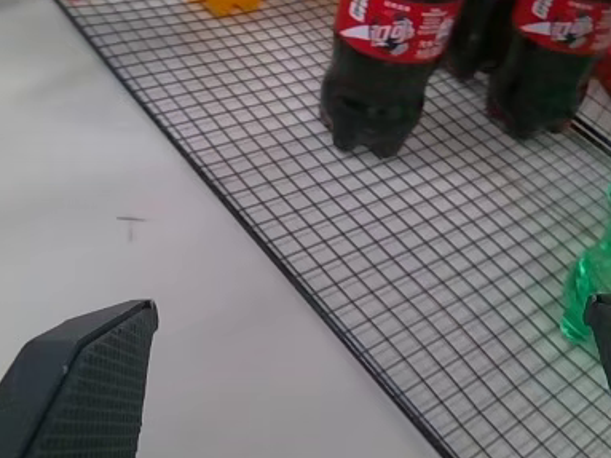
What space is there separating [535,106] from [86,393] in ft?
1.25

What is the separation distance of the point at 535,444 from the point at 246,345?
0.430 feet

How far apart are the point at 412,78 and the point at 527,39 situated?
0.285ft

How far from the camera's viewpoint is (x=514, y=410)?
271 mm

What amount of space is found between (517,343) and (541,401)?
0.105 feet

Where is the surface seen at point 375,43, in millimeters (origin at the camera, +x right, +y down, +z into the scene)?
(36, -93, 326)

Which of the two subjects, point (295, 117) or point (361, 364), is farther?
point (295, 117)

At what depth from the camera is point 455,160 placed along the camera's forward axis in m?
0.40

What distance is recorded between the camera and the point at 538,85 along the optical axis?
1.280 feet

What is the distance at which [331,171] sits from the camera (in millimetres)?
365

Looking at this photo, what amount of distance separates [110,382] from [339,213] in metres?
0.27

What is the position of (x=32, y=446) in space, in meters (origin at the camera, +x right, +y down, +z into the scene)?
(-0.027, 0.021, 0.060)

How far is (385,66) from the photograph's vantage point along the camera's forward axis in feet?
1.09

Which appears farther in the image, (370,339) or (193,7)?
(193,7)

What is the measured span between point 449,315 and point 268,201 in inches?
4.33

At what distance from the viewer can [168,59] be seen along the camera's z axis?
40.9 centimetres

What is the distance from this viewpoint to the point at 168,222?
0.31m

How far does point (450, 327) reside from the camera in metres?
0.30

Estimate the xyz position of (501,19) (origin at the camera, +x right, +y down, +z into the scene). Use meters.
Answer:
(0.125, -0.133, 0.410)

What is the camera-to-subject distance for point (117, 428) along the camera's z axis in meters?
0.08

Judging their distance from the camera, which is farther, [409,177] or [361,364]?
[409,177]
